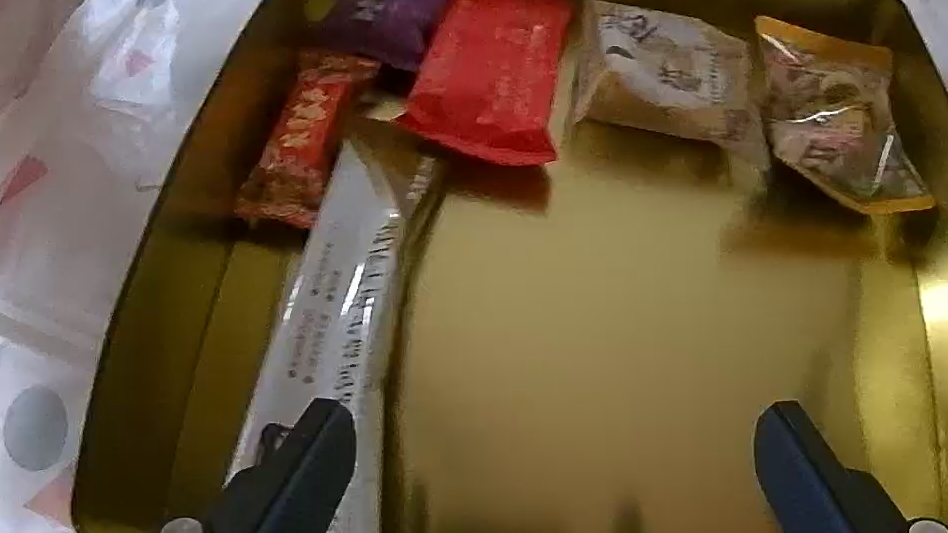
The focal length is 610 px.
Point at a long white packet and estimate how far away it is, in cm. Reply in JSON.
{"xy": [349, 302], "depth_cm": 17.1}
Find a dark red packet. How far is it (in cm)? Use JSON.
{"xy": [304, 137], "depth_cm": 20.5}
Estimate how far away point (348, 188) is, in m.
0.197
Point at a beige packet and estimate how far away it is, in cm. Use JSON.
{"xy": [664, 82], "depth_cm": 23.1}
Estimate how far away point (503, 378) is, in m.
0.189
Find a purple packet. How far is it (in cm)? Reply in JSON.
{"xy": [389, 4], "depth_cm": 23.0}
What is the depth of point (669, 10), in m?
0.281
